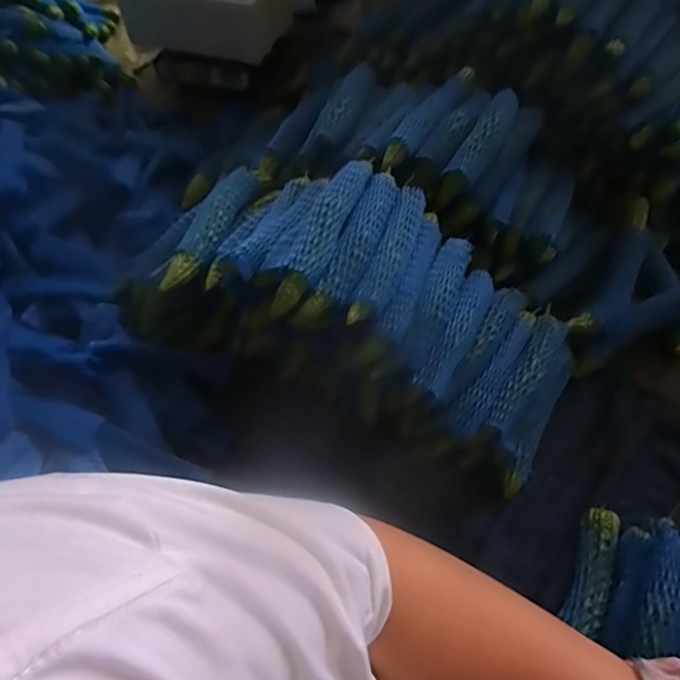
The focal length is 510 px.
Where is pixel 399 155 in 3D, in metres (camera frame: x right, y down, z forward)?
(0.101, -0.312, 0.860)

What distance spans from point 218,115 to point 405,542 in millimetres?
1267

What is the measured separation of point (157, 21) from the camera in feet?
4.417

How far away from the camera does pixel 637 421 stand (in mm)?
855

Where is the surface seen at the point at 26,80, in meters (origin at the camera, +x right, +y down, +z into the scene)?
(-0.759, -0.629, 1.232)

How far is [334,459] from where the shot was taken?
844 millimetres

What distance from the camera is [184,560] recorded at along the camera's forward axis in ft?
0.535

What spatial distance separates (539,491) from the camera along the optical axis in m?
0.792

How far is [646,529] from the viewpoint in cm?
72.9

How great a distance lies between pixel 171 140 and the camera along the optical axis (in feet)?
3.835

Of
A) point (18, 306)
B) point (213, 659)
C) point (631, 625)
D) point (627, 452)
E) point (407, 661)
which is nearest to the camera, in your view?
point (213, 659)

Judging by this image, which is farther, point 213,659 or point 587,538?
point 587,538

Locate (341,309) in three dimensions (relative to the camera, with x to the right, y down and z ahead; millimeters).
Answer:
(2, -42, 698)

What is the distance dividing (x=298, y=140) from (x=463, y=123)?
12.88 inches

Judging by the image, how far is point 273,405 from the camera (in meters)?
0.856

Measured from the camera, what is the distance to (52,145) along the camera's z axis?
1085mm

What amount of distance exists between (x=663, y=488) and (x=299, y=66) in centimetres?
129.1

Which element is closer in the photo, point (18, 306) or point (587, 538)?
point (587, 538)

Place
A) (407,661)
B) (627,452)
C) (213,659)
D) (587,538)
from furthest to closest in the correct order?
1. (627,452)
2. (587,538)
3. (407,661)
4. (213,659)

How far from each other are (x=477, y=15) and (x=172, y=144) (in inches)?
27.34

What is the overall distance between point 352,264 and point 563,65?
2.006 ft

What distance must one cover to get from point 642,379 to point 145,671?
0.955 m

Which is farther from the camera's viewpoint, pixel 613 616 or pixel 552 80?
pixel 552 80
